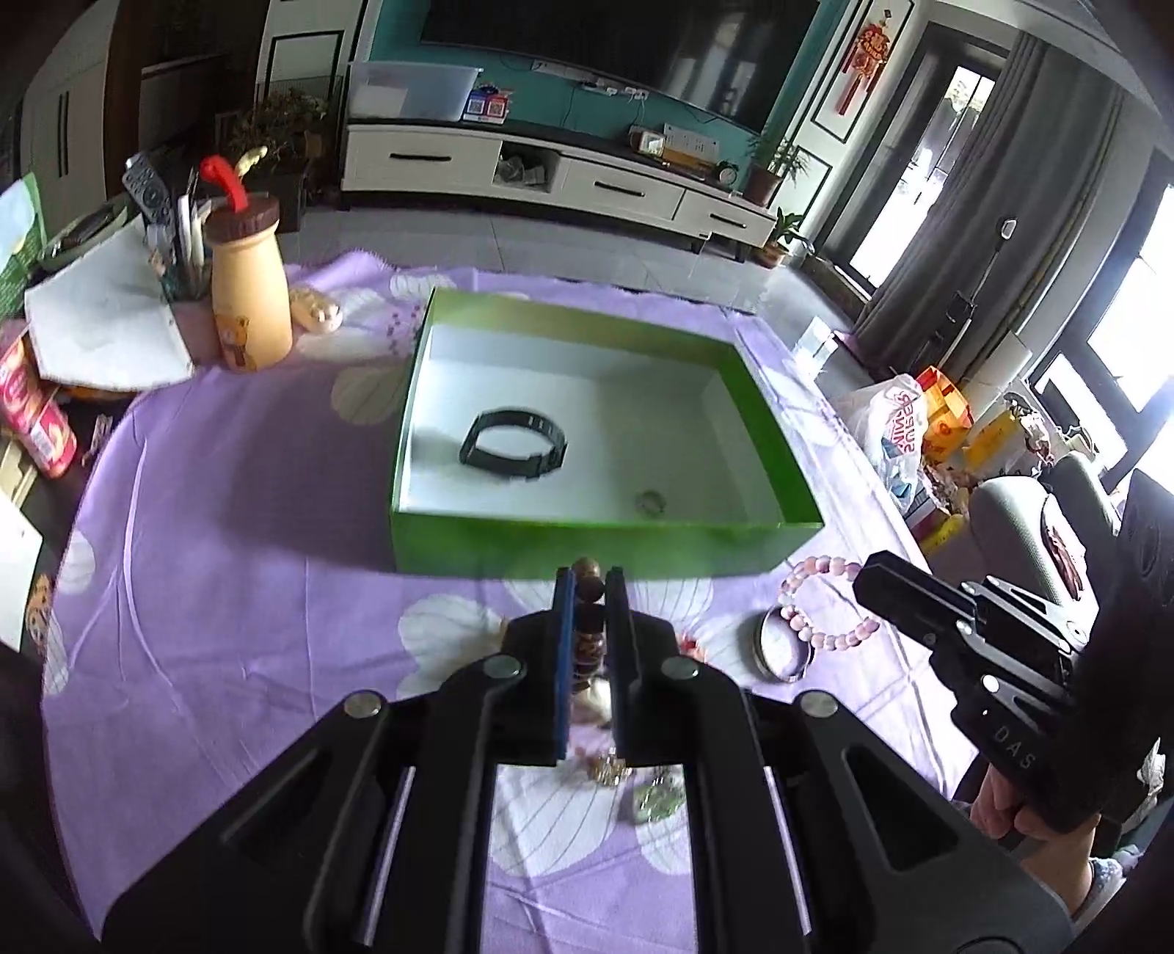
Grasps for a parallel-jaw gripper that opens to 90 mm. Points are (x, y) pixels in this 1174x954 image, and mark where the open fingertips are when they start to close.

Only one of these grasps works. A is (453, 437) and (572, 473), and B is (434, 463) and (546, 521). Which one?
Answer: A

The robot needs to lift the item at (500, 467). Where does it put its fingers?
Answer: [[466, 420], [567, 480]]

